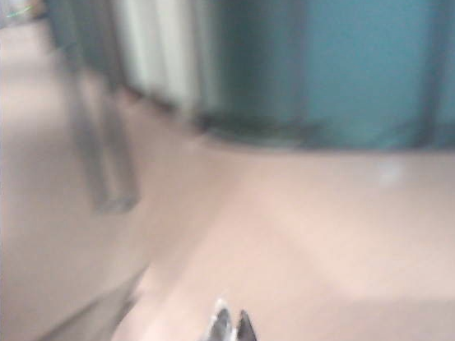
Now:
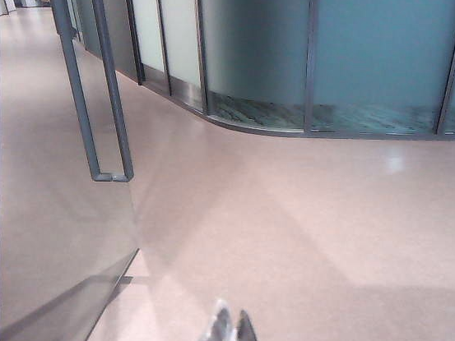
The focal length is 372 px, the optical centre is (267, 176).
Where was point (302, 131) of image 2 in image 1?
[295, 148]
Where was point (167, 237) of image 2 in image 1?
[170, 255]
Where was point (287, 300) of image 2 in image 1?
[286, 313]
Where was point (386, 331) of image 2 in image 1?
[379, 340]
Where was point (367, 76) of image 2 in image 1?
[356, 94]
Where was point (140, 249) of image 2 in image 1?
[147, 267]
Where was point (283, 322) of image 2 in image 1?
[283, 335]
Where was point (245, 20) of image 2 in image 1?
[238, 43]
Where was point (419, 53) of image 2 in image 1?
[404, 72]
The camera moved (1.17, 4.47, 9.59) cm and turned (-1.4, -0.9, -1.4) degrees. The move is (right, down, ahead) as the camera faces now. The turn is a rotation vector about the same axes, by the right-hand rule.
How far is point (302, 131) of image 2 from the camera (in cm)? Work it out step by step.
Match in image 1: (295, 148)
Lens distortion: small
Corrected for the turn = (295, 148) rotated by (1.4, 0.9, 1.4) degrees = (302, 140)
Parallax in y = 140 - 131 = 9 px, too small to triangulate
Depth ~ 273.6 cm
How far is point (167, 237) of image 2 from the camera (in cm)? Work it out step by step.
Match in image 1: (170, 255)
Lens distortion: small
Corrected for the turn = (170, 255) rotated by (1.4, 0.9, 1.4) degrees = (175, 243)
Parallax in x = 175 - 167 = 8 px, too small to triangulate
Depth ~ 159.1 cm
